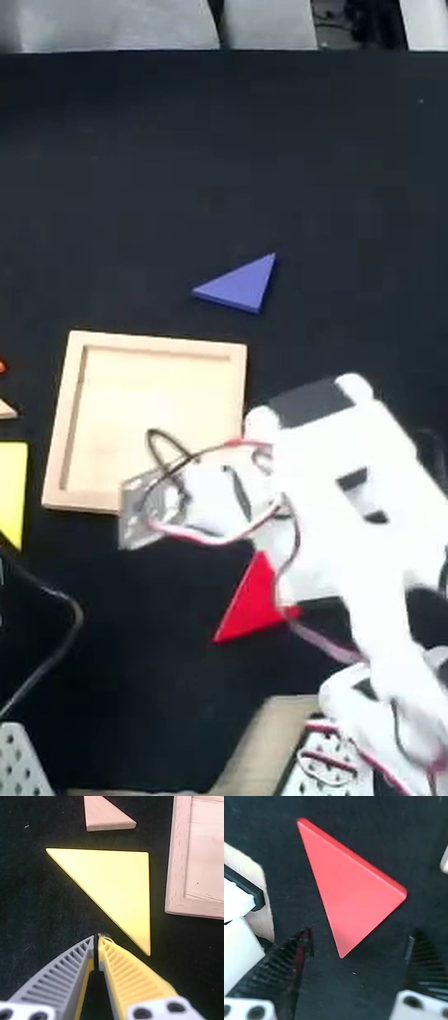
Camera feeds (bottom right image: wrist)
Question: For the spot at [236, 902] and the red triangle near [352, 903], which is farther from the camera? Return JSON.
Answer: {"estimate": "spot at [236, 902]"}

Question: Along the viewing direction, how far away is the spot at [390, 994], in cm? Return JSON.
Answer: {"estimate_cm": 17.4}

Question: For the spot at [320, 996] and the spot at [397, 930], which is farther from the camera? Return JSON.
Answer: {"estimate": "spot at [320, 996]"}

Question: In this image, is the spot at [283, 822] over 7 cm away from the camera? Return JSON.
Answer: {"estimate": true}

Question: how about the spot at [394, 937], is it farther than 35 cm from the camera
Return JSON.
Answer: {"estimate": false}

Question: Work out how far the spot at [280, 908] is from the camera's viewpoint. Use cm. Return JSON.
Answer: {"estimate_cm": 15.2}

